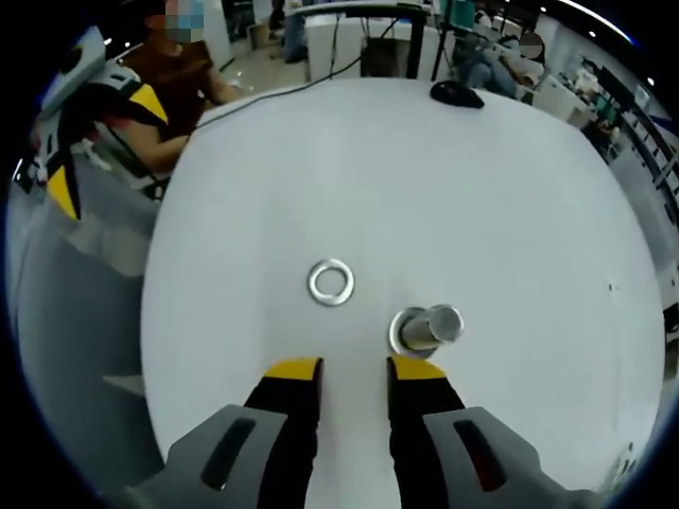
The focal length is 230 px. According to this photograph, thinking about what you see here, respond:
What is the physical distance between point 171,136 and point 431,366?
767 millimetres

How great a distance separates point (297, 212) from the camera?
0.19 m

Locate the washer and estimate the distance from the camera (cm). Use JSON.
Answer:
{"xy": [331, 282], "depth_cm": 16.8}

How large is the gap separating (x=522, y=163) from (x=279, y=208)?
1.093 feet

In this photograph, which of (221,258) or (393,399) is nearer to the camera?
(393,399)

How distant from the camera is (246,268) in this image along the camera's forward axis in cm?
17.3

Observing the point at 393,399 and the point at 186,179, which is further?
the point at 186,179

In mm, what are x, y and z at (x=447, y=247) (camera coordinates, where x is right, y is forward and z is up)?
(85, 178, 10)

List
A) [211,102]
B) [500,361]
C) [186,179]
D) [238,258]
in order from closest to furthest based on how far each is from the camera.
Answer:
[500,361] → [238,258] → [186,179] → [211,102]

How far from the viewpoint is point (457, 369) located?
137 millimetres

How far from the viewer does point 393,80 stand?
327mm

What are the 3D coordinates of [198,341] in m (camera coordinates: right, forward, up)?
(-0.121, 0.147, -0.067)

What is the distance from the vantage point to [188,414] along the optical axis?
4.71 inches

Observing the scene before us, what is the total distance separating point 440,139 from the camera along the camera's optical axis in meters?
0.24

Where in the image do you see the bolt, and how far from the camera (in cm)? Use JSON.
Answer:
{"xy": [430, 327], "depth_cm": 8.9}

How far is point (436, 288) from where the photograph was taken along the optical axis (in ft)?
0.54

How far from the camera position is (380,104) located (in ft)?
0.91

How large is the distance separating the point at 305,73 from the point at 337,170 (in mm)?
2779

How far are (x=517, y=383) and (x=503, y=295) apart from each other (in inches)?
3.13
